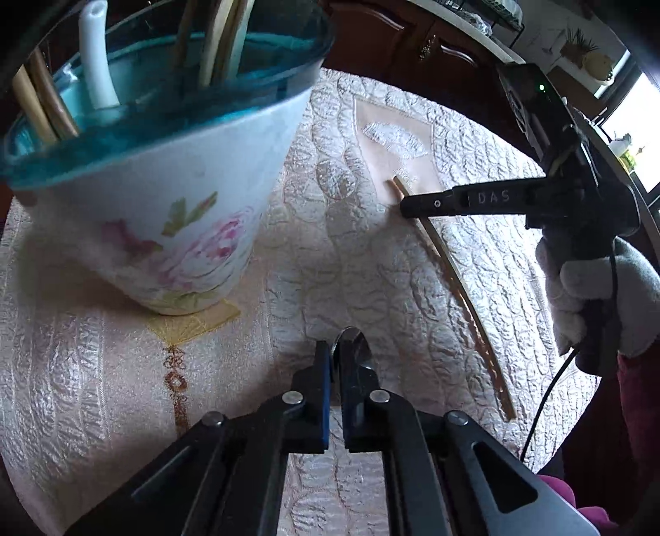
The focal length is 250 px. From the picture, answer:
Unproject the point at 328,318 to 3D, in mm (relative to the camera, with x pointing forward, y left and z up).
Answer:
(147, 1, -20)

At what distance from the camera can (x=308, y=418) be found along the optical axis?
75 millimetres

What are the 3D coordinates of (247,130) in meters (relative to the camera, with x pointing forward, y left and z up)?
(0.045, 0.018, 0.033)

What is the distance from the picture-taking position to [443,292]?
182mm

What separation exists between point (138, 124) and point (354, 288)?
0.14m

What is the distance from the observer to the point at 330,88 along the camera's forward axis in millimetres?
201

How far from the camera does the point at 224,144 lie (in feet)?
0.14

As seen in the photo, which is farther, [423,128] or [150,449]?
[423,128]

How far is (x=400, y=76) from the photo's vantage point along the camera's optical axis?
0.62m

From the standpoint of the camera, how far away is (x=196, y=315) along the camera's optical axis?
0.12 meters

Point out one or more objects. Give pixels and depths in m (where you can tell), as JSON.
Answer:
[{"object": "metal spoon", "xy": [350, 342], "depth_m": 0.124}, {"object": "cloth", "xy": [371, 275], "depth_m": 0.168}, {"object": "white spoon", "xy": [96, 62]}]

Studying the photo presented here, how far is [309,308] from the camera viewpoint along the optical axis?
146mm

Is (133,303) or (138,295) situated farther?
(133,303)

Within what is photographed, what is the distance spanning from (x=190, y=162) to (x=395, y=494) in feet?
0.28

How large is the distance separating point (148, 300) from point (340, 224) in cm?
13.4

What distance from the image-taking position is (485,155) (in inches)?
10.83

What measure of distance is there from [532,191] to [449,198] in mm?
69

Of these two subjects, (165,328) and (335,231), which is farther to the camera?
(335,231)
